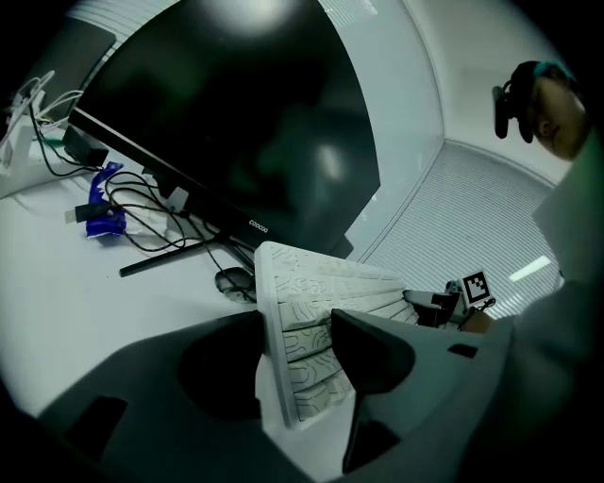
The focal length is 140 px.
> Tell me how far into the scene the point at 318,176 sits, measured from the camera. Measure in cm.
~27.0 cm
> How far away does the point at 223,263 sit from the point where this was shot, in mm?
~264 mm
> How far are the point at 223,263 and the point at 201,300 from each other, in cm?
~10.6 cm
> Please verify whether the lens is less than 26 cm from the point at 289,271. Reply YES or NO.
YES
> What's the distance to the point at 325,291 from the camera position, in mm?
~113 mm
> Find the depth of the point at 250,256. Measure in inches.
~14.9 in
